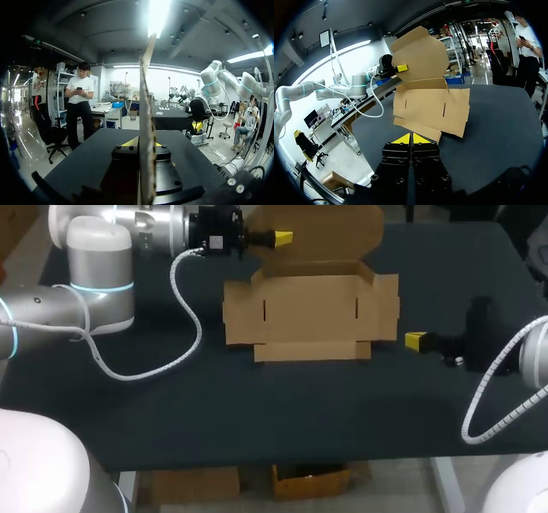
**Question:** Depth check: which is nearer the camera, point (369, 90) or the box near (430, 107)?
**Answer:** The box near (430, 107)

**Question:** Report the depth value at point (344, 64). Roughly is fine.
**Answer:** 94 inches

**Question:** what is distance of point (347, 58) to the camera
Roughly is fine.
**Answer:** 95 inches

